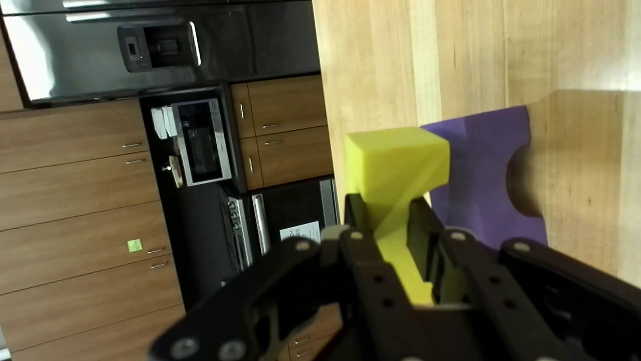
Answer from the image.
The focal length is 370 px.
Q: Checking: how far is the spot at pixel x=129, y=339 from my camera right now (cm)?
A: 261.9 centimetres or so.
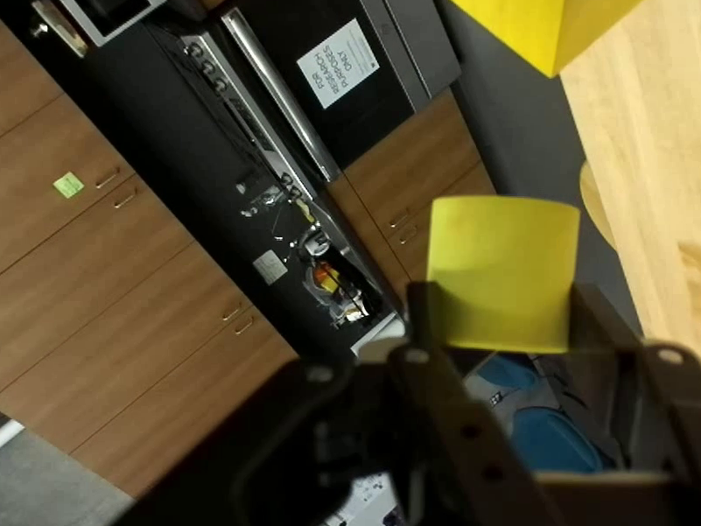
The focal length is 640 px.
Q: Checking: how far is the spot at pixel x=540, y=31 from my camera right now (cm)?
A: 19.1 centimetres or so.
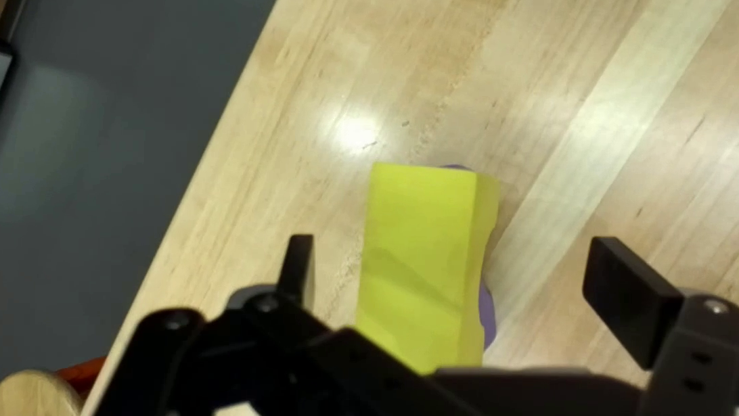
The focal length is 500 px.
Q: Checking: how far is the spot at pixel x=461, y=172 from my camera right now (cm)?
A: 16.1 centimetres or so.
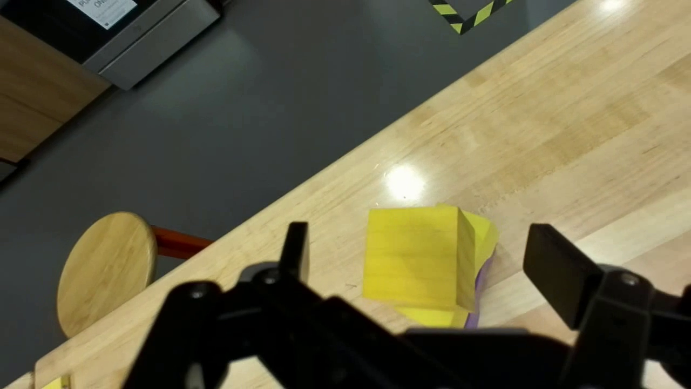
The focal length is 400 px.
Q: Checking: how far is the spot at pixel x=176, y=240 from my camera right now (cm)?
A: 107.3 centimetres or so.
